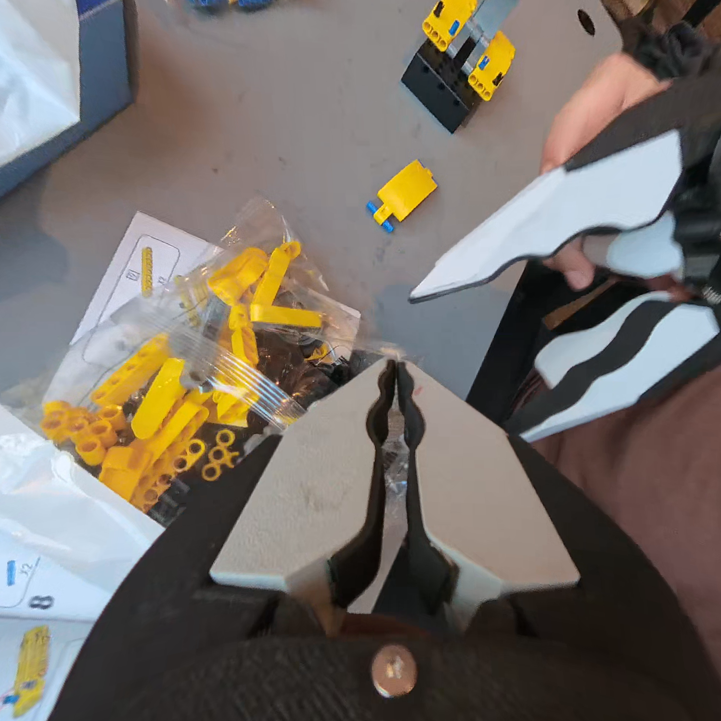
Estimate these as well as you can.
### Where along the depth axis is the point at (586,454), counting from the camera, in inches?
Depth: 12.5 inches.

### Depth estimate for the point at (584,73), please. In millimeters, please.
That's 478 millimeters.

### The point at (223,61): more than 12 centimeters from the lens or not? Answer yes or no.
yes

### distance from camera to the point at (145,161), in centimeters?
That's 22.6 centimeters.

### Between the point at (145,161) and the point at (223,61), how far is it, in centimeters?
Somewhere around 9.0 centimeters.

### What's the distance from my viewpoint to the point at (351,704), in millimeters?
43 millimeters, roughly.

